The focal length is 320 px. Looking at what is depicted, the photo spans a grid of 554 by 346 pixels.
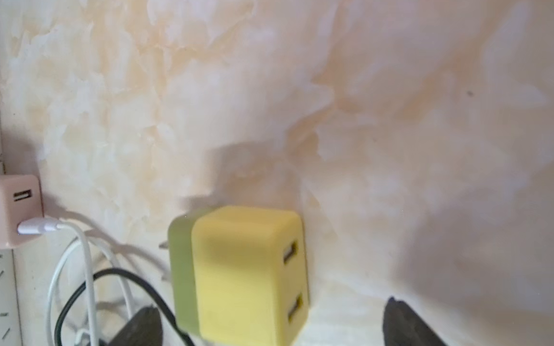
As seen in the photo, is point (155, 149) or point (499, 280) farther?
point (155, 149)

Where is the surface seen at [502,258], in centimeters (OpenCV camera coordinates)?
(6.5, 2.3, 9.8)

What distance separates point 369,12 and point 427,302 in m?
0.09

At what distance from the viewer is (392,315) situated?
0.10m

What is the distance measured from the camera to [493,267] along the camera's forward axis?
10.0 centimetres

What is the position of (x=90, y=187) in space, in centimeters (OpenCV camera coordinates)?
(-11.3, 0.7, 19.4)

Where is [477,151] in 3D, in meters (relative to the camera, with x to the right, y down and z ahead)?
(0.059, -0.007, 0.097)

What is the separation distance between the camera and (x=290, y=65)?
0.396 feet

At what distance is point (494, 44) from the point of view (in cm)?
9.0

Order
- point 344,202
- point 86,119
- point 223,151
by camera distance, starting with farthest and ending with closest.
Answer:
1. point 86,119
2. point 223,151
3. point 344,202

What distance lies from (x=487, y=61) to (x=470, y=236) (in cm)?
4.9

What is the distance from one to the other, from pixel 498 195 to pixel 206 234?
93 millimetres

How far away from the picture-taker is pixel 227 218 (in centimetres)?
11.8

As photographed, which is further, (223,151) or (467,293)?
(223,151)

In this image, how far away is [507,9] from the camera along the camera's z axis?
0.09 metres

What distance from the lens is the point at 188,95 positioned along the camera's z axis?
0.481 ft

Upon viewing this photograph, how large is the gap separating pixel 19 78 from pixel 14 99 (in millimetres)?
17

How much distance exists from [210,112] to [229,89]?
0.55 inches

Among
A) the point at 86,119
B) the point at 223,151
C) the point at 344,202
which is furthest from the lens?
the point at 86,119

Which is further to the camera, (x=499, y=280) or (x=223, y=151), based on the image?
(x=223, y=151)

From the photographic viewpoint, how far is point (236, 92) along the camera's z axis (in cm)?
13.4

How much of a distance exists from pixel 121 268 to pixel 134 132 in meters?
0.07

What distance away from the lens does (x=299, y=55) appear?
0.12 m
